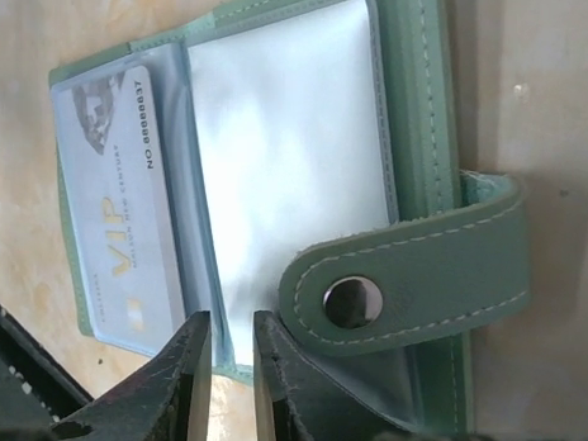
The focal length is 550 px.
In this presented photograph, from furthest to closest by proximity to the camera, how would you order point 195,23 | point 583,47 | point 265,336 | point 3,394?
point 3,394
point 195,23
point 265,336
point 583,47

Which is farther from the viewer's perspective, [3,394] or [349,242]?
[3,394]

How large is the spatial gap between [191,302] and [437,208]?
8.1cm

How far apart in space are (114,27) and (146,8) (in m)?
0.018

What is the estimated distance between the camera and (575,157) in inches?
3.81

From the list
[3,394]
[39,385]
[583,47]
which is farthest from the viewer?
[3,394]

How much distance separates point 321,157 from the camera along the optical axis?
4.70 inches

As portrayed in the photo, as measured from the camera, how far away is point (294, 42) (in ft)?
0.384

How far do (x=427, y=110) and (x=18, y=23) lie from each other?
0.185 m

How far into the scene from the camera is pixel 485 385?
0.377 feet

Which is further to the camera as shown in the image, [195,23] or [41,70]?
[41,70]

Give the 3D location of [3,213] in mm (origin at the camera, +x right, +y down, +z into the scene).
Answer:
(-148, -4, 267)

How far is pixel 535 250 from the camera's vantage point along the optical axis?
0.104 metres

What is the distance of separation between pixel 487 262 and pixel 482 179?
16mm

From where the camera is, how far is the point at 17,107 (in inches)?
9.13

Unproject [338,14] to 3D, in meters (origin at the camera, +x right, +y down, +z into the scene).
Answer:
(0.008, -0.040, 0.109)

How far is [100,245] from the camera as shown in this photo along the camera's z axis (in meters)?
0.182

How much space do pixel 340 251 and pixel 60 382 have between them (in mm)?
229

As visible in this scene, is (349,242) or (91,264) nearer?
(349,242)

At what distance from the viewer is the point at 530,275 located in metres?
0.105

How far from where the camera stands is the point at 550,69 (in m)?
0.097

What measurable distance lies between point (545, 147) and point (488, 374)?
0.047 m

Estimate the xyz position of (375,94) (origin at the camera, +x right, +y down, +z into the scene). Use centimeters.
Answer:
(1.5, -2.4, 10.8)
